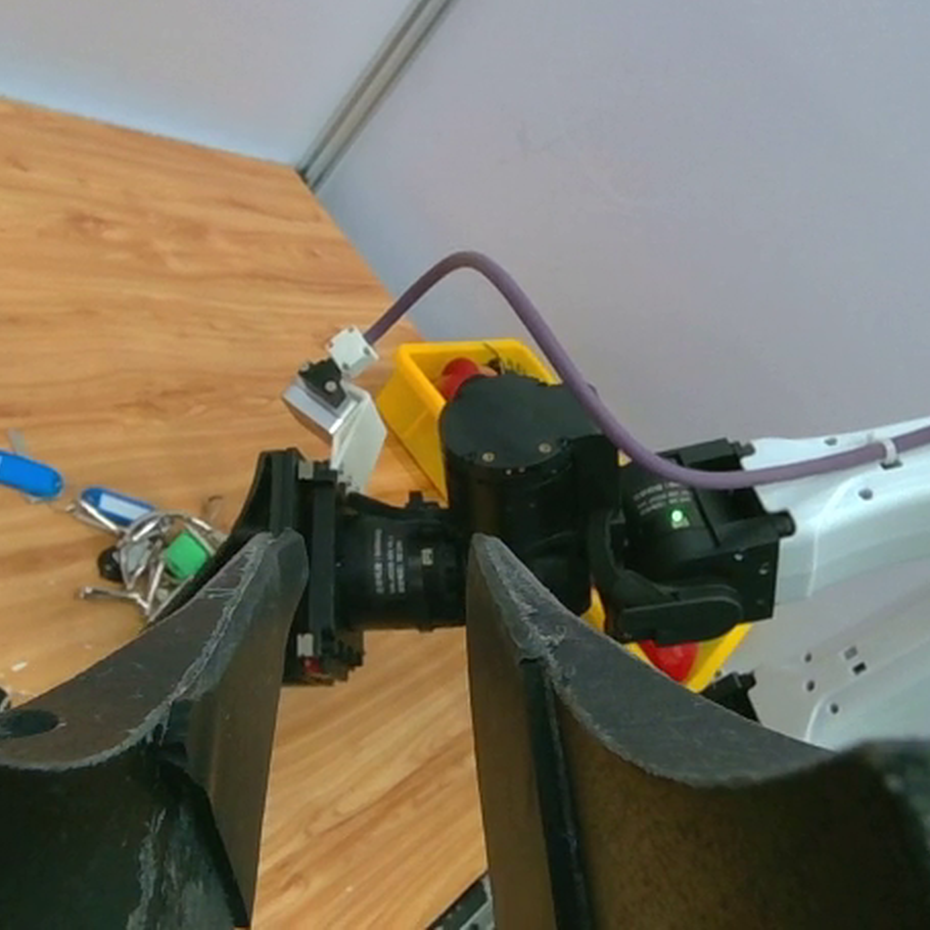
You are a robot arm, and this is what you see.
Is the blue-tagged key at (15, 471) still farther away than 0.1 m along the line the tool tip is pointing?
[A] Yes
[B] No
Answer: [A] Yes
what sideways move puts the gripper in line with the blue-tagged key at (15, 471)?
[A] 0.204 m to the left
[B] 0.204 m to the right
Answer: [A] 0.204 m to the left
